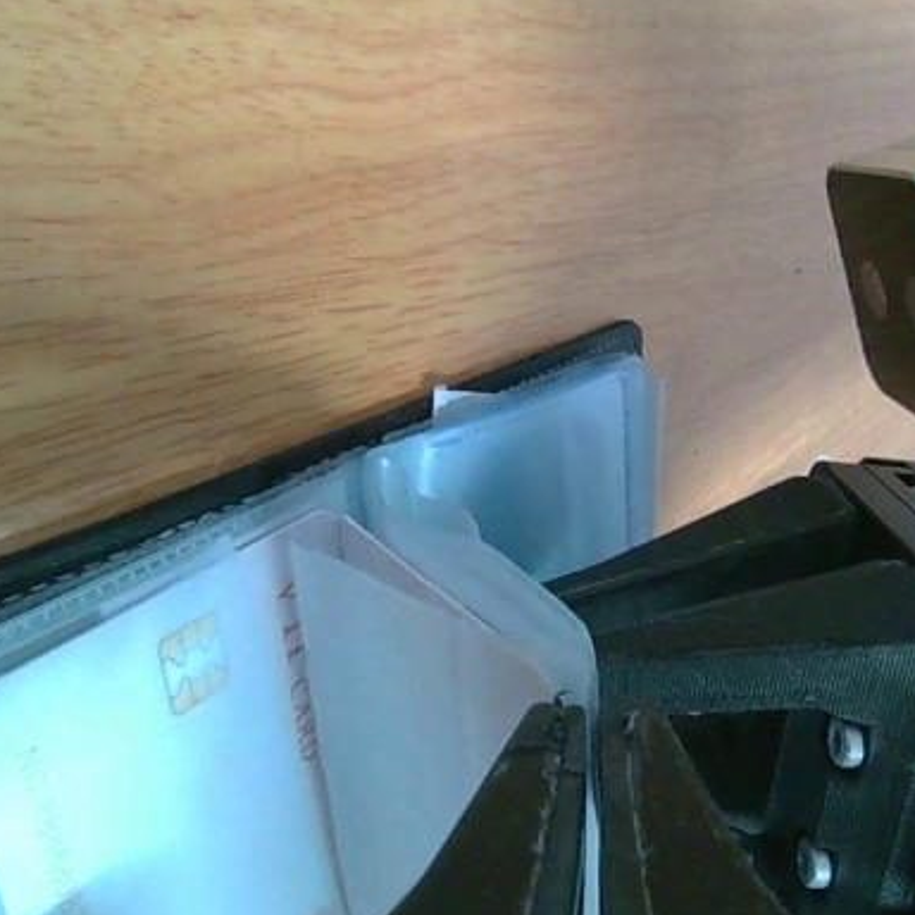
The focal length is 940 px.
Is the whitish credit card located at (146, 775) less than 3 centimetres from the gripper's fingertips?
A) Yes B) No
B
